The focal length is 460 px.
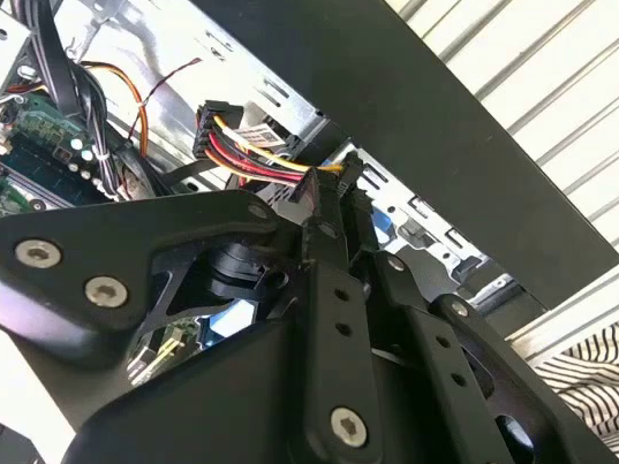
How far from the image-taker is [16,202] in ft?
1.110

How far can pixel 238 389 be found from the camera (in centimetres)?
6.8

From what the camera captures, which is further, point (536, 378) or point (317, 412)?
point (536, 378)

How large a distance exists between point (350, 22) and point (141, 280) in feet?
0.319

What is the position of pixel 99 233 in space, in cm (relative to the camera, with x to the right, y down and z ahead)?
(-3.7, 0.0, 7.9)

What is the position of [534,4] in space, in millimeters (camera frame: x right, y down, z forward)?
(145, -147, 293)

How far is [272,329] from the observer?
0.083m

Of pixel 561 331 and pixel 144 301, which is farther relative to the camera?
pixel 561 331

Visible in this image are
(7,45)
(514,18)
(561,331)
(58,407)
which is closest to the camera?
(58,407)

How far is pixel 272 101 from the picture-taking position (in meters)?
0.149

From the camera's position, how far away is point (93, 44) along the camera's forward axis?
0.291 metres

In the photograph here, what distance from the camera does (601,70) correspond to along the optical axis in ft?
1.047

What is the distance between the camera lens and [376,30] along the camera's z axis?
133mm

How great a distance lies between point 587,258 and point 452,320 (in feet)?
0.341

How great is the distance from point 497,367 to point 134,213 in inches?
3.38

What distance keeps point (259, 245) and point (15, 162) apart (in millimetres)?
261

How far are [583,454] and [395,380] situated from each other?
0.120 ft

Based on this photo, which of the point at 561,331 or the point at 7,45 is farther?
the point at 561,331

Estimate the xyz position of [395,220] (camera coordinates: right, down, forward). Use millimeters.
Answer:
(35, -5, 189)

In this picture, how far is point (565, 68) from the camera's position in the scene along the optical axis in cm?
31.8

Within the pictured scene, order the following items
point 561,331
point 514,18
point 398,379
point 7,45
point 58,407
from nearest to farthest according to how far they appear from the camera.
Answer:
1. point 58,407
2. point 398,379
3. point 7,45
4. point 514,18
5. point 561,331

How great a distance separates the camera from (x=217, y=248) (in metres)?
0.105

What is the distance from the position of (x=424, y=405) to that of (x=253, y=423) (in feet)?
0.110
